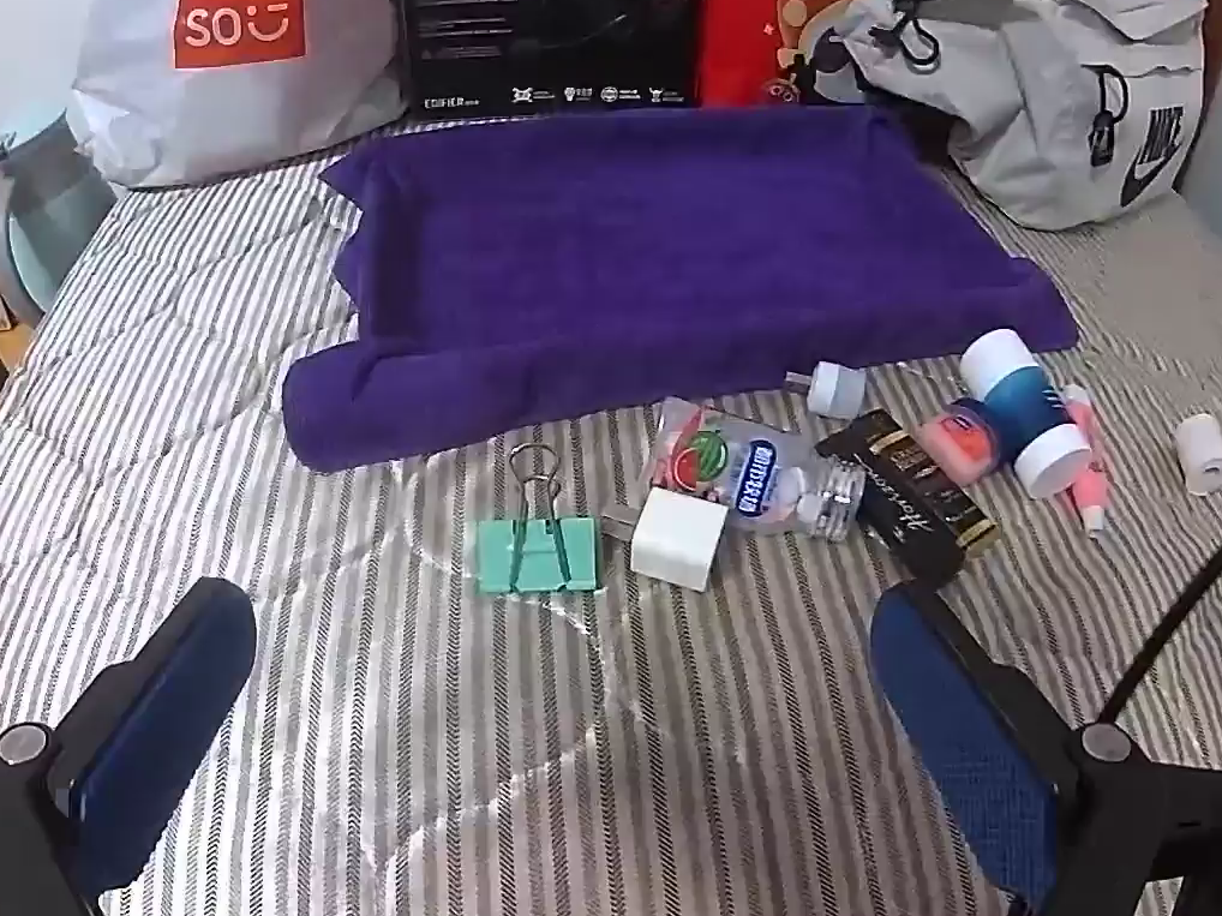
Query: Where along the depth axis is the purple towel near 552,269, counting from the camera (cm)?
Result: 38.0 cm
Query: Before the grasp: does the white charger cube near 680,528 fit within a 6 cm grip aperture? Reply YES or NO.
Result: YES
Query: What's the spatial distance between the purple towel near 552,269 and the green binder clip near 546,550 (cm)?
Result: 17.1 cm
